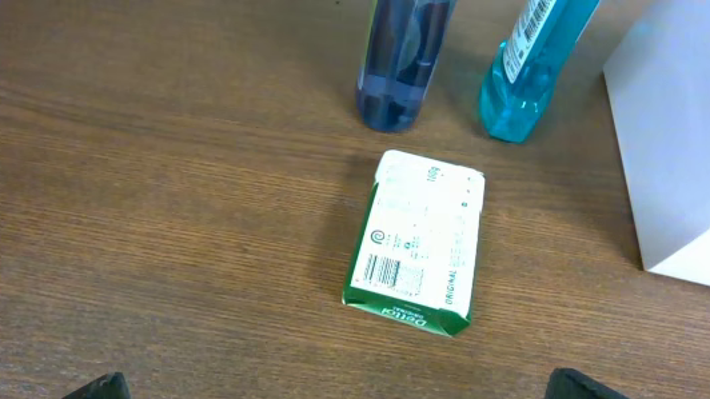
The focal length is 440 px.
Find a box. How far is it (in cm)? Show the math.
Position in the image: (413, 267)
Endpoints: (361, 226), (475, 256)
Span in pixels = √((475 − 361)² + (256 − 226)²) = 118 px
Physical span ≈ 5.4 cm
Distance = focal length × physical span / span in pixels = 440 × 5.4 / 118 = 20.1 cm
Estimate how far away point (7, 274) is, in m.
0.202
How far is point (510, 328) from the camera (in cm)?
21.4
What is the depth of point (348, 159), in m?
0.261
